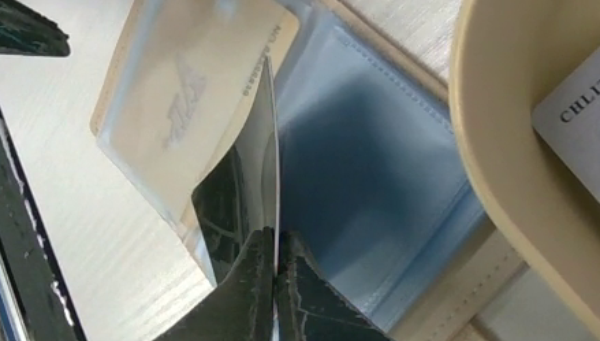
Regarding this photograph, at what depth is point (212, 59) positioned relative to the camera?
0.627 ft

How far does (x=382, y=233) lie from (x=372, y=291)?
0.015 metres

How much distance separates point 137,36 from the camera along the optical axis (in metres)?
0.219

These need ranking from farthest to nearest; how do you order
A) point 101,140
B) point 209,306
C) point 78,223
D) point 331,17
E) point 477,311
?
point 78,223 → point 101,140 → point 331,17 → point 477,311 → point 209,306

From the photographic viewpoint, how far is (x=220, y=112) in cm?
19.0

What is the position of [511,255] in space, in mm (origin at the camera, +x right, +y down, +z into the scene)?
(49, 19, 137)

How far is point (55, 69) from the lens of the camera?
0.268 meters

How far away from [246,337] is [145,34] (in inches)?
6.32

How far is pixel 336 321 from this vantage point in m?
0.089

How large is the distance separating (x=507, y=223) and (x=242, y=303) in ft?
0.146

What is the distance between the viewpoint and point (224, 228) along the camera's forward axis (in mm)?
168

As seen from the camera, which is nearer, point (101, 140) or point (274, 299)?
point (274, 299)

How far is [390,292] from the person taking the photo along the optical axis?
0.495ft

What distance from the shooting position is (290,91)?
0.172 metres

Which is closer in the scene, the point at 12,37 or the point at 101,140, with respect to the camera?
the point at 12,37

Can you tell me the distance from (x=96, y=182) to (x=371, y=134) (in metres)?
0.146

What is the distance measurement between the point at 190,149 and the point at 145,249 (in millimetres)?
56

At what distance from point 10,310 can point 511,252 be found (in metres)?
0.274

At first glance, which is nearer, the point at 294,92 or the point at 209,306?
the point at 209,306

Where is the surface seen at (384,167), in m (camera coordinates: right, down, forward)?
(0.021, -0.001, 0.152)

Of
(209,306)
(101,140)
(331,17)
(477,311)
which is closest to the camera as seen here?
(209,306)

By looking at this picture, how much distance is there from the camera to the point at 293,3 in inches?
6.79

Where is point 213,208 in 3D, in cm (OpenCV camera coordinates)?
(-2.5, 1.1, 17.0)
